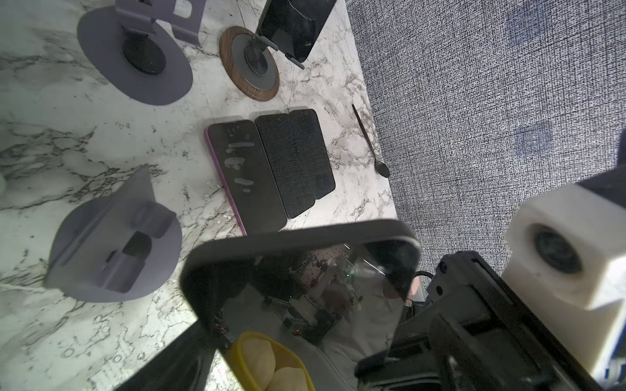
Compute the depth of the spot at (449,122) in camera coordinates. 599 mm
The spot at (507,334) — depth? 113 mm
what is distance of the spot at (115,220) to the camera 109 mm
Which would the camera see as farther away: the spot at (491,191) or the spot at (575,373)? the spot at (491,191)
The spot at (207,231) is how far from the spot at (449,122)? 638 mm
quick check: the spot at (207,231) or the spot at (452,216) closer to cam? the spot at (207,231)
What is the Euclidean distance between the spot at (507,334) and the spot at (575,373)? 29 mm
